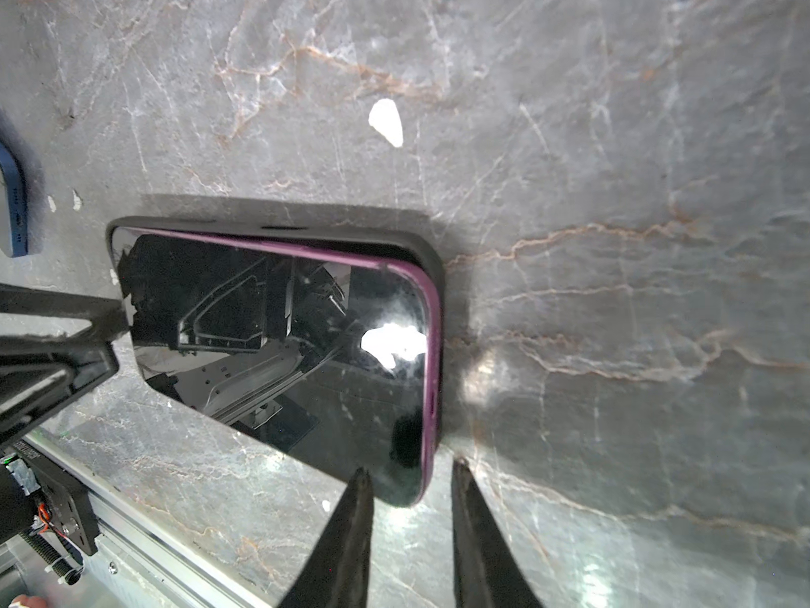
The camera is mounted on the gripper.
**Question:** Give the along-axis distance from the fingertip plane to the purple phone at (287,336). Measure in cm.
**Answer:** 3.0cm.

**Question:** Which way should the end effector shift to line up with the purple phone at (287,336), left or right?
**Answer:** Left.

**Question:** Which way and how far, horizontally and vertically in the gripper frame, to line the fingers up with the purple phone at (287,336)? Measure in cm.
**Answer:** Left by 3.8cm; up by 2.7cm.

